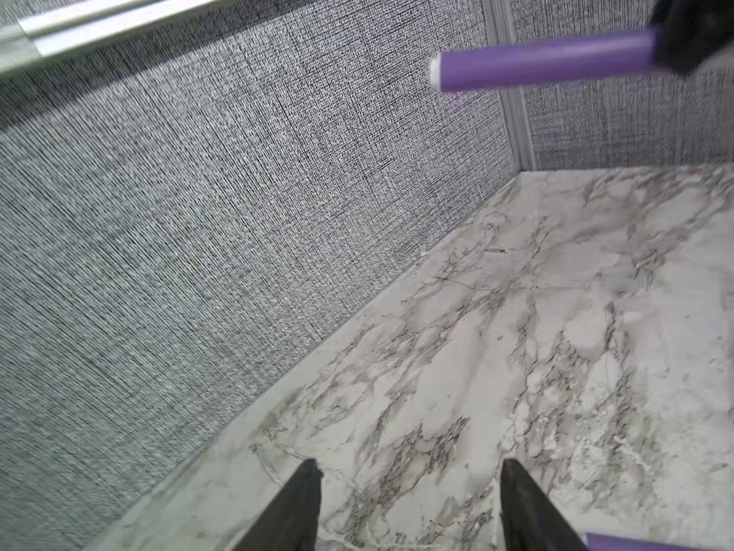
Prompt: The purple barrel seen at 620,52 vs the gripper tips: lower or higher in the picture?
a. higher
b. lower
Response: a. higher

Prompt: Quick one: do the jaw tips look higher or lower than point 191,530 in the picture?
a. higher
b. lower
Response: a. higher

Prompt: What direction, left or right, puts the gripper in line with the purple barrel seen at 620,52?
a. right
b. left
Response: a. right

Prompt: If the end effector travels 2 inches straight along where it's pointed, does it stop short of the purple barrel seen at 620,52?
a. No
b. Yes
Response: b. Yes

